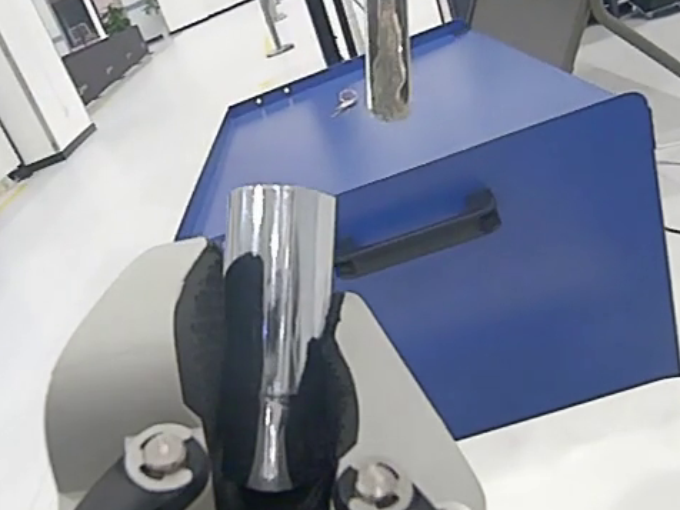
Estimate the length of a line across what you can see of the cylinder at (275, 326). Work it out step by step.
True span ≈ 5.2 cm
Edge pixels: (269, 490), (282, 186)
Span in pixels = √((282 - 269)² + (490 - 186)²) = 304 px
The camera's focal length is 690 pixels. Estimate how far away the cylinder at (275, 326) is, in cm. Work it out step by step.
Depth = focal length · true span / span in pixels = 690 · 5.2 / 304 = 11.8 cm
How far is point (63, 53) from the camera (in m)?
7.431
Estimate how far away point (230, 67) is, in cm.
667.0
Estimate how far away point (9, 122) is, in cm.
615.1
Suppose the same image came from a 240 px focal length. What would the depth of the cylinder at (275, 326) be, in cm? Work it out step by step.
Depth = focal length · true span / span in pixels = 240 · 5.2 / 304 = 4.1 cm
